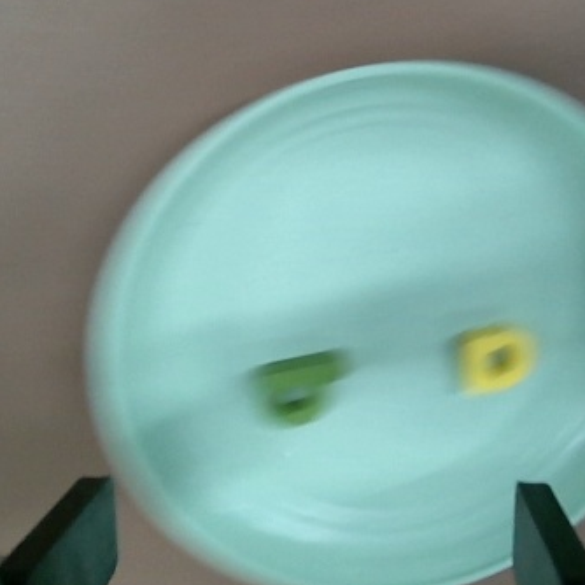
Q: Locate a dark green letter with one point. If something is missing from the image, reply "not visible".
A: (298,387)
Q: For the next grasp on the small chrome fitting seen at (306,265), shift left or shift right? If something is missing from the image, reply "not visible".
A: not visible
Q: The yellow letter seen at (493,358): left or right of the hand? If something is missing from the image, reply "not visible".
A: Right
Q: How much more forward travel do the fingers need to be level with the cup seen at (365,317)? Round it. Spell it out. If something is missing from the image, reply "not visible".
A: not visible
